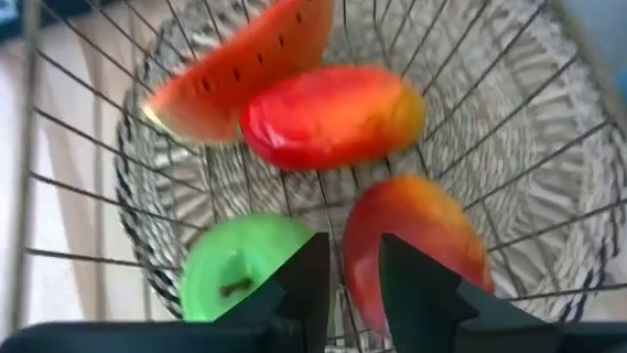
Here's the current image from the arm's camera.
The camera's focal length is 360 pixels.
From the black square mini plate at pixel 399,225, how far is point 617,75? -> No black square mini plate visible.
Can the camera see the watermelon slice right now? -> Yes.
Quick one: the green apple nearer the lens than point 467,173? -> Yes.
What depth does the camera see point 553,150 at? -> 24.9 cm.
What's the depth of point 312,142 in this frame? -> 19.4 cm.
